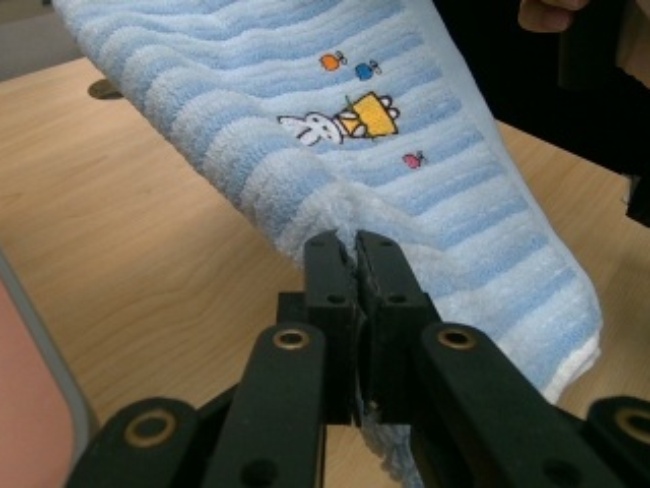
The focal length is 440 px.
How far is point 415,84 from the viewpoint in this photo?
0.20 meters

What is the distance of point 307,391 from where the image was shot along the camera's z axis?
5.9cm

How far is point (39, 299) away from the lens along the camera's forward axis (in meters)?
0.26

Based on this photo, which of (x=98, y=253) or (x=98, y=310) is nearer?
(x=98, y=310)

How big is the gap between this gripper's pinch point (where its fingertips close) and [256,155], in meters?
0.05

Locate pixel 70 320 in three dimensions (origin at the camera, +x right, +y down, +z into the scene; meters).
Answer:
(-0.153, 0.046, 0.256)

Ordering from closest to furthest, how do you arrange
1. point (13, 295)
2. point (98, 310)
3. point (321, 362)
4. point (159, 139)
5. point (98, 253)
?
1. point (321, 362)
2. point (13, 295)
3. point (98, 310)
4. point (98, 253)
5. point (159, 139)

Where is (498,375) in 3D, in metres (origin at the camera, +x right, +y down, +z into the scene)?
(0.024, 0.018, 0.063)

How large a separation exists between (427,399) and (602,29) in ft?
0.69

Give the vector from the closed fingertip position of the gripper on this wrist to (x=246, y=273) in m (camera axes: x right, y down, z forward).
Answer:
(-0.056, 0.012, 0.177)

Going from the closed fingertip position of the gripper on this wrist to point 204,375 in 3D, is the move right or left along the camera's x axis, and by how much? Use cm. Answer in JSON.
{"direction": "left", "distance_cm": 7.1}

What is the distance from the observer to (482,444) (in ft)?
0.17

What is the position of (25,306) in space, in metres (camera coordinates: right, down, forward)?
(-0.112, 0.023, 0.158)

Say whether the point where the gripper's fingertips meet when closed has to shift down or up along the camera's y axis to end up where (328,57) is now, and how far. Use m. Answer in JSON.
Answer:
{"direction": "up", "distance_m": 0.091}

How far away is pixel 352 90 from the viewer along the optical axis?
193mm

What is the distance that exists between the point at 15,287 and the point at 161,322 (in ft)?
0.34

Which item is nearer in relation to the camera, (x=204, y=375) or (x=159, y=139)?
(x=204, y=375)

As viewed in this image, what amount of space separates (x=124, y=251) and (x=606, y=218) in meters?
0.36

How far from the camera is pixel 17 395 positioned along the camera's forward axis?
8.60 inches

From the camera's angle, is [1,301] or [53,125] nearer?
[1,301]

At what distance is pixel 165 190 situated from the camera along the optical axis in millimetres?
340

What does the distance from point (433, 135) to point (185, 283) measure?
178 mm

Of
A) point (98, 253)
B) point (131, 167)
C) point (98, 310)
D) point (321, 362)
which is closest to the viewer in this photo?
point (321, 362)

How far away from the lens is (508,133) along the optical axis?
432 mm

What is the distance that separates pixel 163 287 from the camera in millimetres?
277

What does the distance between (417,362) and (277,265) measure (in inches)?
9.04

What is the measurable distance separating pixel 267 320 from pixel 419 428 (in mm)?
197
